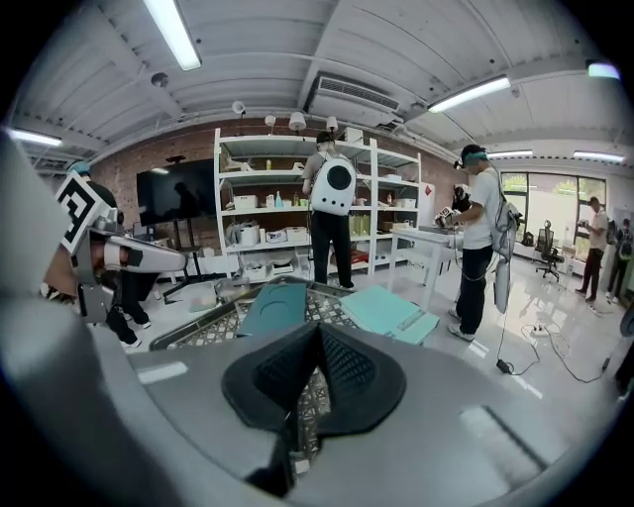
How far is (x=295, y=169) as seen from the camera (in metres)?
1.664

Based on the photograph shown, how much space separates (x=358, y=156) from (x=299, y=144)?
0.982 m

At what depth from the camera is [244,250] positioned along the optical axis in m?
1.595

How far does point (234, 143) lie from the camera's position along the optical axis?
1.337 meters

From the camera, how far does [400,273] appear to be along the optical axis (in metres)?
2.166

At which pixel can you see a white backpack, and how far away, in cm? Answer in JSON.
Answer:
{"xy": [331, 198], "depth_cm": 100.8}

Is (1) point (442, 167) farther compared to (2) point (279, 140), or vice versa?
(1) point (442, 167)

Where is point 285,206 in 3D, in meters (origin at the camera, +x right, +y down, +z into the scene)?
(-0.408, -0.529, 1.698)

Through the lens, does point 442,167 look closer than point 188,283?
No

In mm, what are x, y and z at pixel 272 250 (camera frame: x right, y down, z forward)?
(-734, -19, 2251)

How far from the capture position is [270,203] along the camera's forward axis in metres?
1.644

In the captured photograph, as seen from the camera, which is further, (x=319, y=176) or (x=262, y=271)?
(x=262, y=271)

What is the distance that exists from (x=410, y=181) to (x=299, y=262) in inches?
83.49

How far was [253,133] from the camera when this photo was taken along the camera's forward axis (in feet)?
5.879

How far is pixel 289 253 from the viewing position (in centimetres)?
224.4

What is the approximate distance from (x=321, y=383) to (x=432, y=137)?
177.74 inches

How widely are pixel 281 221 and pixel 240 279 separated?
3.398 feet

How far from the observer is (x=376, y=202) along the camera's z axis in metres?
1.934
